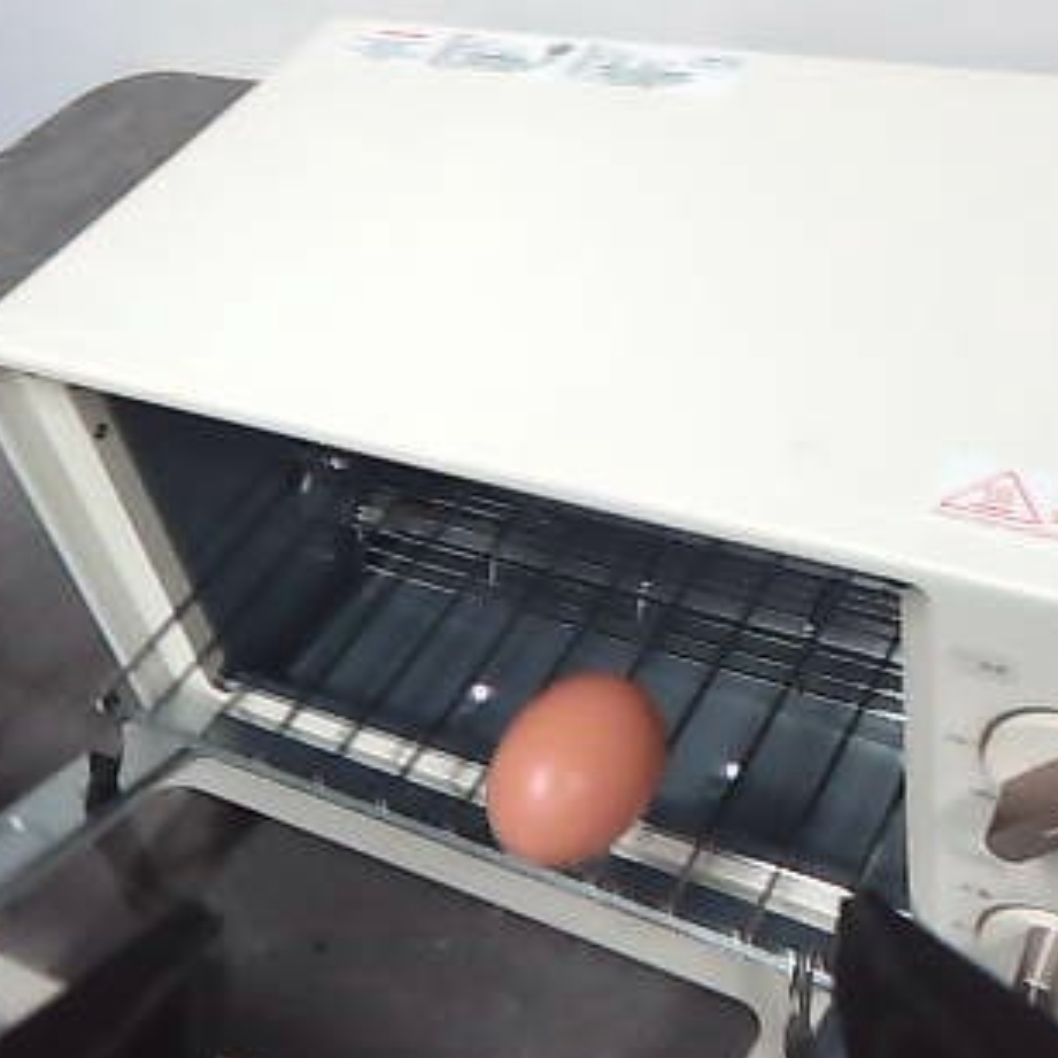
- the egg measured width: 4.4 centimetres.
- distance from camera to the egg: 41.5 centimetres.
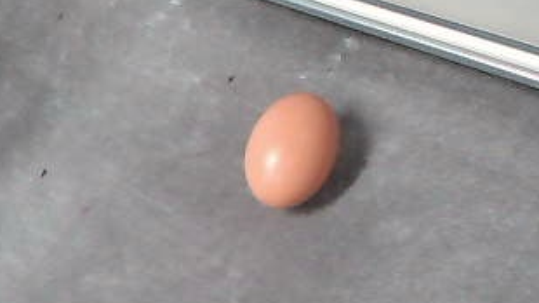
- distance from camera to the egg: 36.3 centimetres.
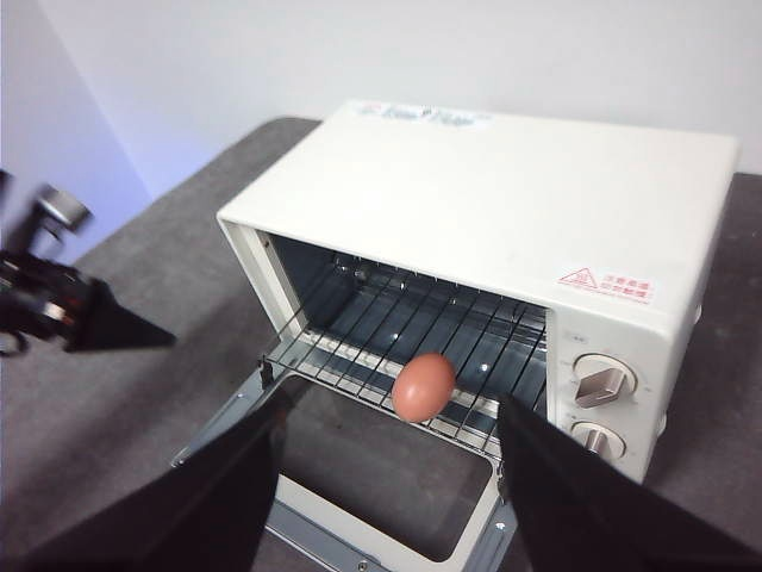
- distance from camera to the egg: 41.9 centimetres.
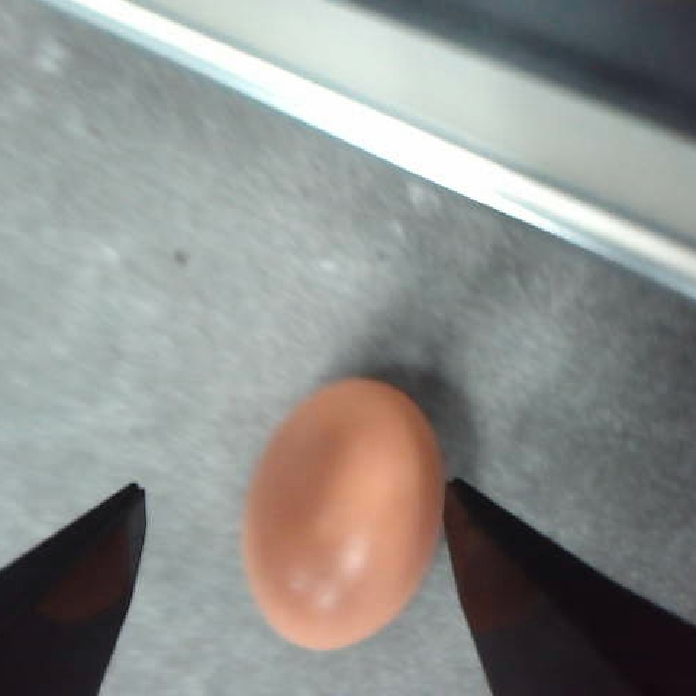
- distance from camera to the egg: 13.3 centimetres.
